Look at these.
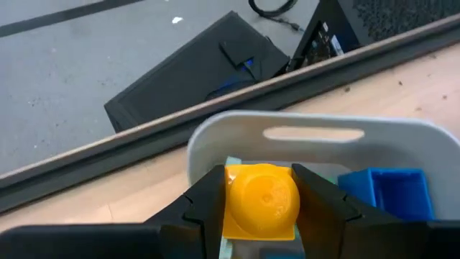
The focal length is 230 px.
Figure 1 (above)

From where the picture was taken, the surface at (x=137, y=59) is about 117 cm away.
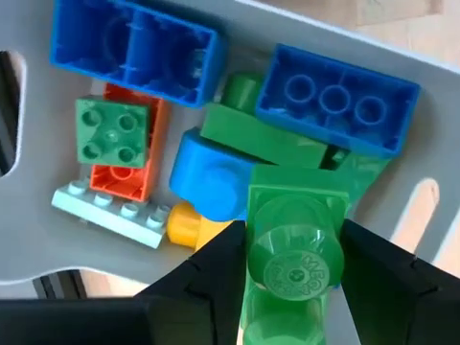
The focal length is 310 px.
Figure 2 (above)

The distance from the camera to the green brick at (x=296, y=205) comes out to 9 cm.
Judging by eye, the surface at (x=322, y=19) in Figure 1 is 69 cm from the camera.
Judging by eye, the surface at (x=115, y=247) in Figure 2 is 18 cm from the camera.
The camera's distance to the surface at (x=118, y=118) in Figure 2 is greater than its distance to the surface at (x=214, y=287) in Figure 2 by 9 cm.
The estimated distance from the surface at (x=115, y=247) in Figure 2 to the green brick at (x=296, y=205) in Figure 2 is 13 cm.
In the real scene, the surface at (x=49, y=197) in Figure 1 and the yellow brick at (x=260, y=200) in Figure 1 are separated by 16 cm, point to point.
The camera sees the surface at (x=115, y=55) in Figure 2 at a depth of 14 cm.
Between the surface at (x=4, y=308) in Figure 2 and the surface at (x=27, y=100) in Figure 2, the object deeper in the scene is the surface at (x=27, y=100) in Figure 2.
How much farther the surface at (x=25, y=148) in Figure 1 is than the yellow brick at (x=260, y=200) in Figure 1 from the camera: 91 cm.
